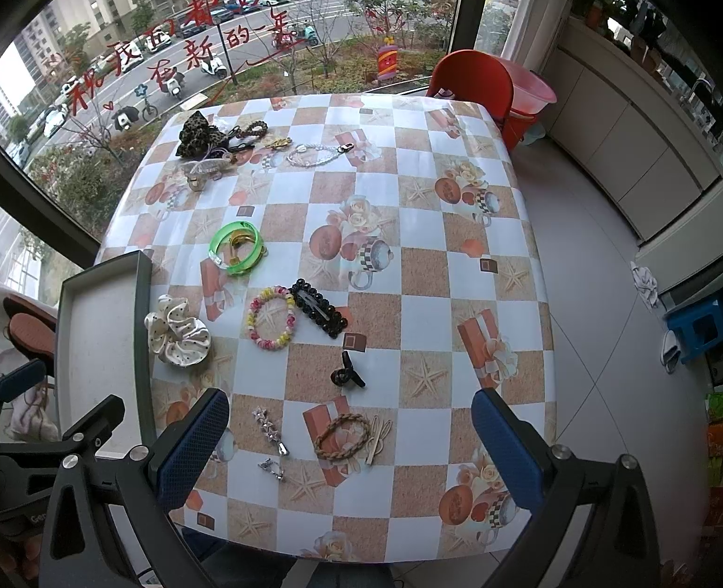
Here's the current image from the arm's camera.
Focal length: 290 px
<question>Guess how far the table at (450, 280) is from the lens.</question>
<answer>Somewhere near 35.9 cm.</answer>
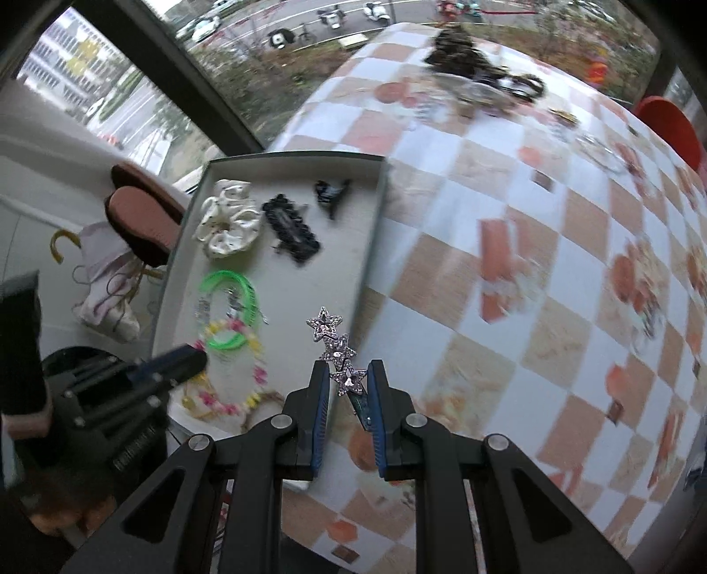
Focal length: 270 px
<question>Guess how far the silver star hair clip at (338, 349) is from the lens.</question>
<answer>Somewhere near 13.0 cm.</answer>
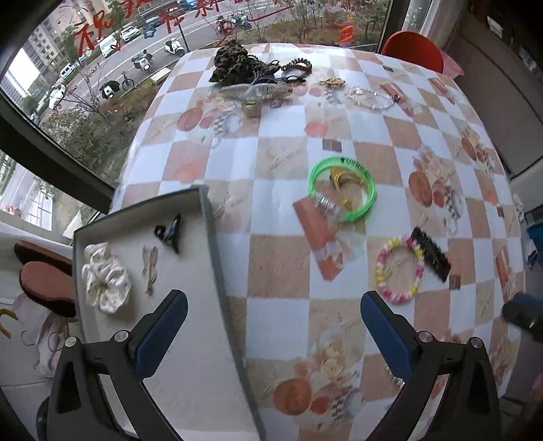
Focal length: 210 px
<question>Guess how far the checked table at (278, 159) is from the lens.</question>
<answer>Somewhere near 24.9 cm.</answer>
